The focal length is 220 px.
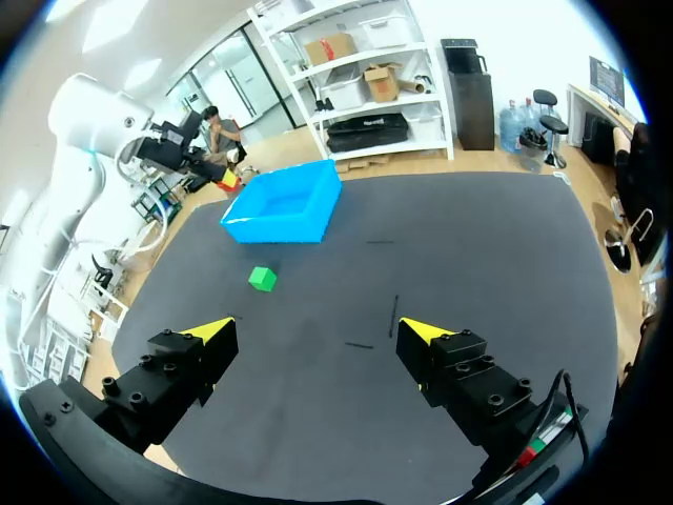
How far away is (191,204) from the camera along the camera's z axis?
320.2cm

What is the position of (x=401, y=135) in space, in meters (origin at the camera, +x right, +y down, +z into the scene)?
(0.624, -0.899, 1.585)

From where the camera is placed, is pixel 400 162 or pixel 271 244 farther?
pixel 400 162

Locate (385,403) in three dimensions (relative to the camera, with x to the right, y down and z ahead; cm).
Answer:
(6.6, 17.3, 19.2)

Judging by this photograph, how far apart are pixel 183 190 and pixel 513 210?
4843 mm

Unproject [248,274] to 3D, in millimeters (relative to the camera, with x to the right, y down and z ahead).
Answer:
(-148, 56, 414)

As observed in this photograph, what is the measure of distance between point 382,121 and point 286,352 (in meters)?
1.915

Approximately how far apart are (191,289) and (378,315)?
42.4cm

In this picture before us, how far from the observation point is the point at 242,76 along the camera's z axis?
9.277ft

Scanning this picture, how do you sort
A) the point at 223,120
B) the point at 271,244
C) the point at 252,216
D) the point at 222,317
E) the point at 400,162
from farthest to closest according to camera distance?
the point at 223,120 → the point at 400,162 → the point at 252,216 → the point at 271,244 → the point at 222,317

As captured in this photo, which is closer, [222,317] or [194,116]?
[194,116]

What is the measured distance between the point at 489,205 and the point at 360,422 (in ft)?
1.223

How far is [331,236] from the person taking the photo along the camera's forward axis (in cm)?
39.4

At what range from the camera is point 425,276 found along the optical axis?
0.276m

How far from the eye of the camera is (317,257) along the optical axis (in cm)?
37.6

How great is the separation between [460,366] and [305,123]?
3932 mm

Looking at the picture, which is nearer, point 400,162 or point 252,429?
point 252,429

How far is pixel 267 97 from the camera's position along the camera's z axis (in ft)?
10.283

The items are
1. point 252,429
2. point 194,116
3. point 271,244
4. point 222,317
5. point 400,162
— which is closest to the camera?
point 252,429

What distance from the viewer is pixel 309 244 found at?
0.402 m

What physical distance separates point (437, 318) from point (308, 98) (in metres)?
3.570

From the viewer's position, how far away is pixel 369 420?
0.604 ft

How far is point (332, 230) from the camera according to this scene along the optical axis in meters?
0.402
